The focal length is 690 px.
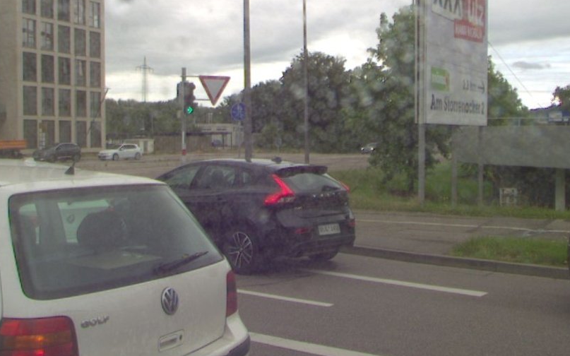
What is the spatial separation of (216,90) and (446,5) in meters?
5.91

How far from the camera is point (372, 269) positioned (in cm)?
943

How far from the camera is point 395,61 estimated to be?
1202 inches

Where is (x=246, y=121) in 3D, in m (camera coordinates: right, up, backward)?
(-1.09, 1.53, -19.49)

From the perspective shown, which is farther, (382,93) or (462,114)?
(382,93)

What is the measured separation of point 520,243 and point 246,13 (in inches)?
451

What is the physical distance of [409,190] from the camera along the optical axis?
3224cm

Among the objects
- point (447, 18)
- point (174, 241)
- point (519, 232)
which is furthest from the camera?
point (447, 18)

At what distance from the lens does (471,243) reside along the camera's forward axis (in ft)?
33.5

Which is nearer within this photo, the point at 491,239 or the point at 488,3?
the point at 491,239

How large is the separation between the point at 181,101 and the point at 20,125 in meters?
60.4

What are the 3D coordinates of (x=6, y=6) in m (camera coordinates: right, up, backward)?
(-30.05, 17.67, -72.22)

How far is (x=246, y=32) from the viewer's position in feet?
63.4

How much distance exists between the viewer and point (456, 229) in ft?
40.4

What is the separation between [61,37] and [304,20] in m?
51.6

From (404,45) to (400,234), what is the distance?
67.8ft

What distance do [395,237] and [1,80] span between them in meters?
70.5

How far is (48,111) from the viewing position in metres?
76.1

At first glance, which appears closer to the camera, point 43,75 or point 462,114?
point 462,114

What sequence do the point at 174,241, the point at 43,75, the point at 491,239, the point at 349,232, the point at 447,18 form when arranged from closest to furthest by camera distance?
the point at 174,241
the point at 349,232
the point at 491,239
the point at 447,18
the point at 43,75

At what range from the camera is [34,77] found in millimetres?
74376

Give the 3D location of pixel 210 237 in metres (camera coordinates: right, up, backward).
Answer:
(-0.38, -0.29, -3.47)

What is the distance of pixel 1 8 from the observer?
238 feet
